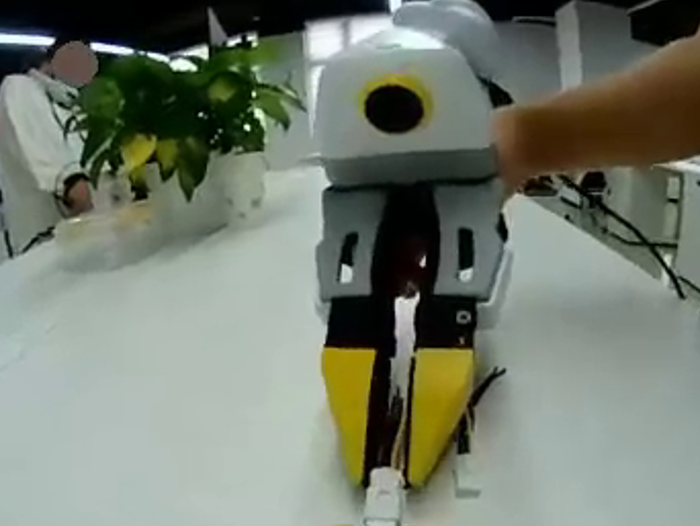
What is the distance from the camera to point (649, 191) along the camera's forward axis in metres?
3.01

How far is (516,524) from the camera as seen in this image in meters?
0.12

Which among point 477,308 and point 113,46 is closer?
point 477,308

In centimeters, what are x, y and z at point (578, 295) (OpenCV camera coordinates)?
(17.8, 2.1, 30.4)

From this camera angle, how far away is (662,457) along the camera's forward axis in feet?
0.44

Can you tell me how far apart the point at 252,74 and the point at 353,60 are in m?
0.53

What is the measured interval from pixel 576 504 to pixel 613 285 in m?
0.25

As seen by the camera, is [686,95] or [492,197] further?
[686,95]

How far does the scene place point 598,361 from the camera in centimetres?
21.3

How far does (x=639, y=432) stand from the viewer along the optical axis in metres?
0.15

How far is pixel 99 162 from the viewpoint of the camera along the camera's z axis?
0.60 meters

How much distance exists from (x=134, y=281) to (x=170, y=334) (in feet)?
0.64

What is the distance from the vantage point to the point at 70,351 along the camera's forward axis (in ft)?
0.97

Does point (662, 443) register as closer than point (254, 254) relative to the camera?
Yes

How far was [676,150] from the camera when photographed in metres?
0.24

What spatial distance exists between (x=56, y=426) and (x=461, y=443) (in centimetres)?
22.5

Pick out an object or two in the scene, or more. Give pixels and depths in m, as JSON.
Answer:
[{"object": "white table", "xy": [44, 434], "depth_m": 0.189}]

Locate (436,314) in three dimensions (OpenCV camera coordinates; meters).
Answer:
(0.032, 0.019, 0.157)
